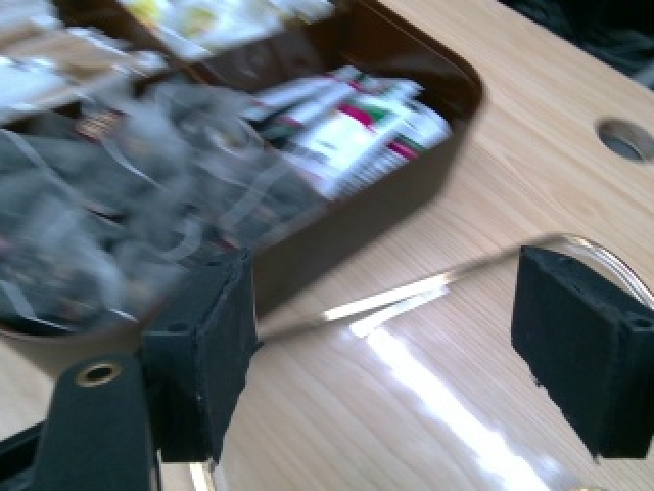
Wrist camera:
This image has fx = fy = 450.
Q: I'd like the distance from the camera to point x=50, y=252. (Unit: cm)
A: It's roughly 16.6 cm from the lens.
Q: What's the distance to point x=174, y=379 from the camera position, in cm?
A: The depth is 6.8 cm.
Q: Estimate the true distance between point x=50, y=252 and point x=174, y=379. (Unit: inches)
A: About 5.0 in.
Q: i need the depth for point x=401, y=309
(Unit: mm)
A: Around 226 mm.
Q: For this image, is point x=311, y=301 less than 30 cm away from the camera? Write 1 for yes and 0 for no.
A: 1
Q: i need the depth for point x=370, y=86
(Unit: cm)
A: Depth: 26.3 cm.
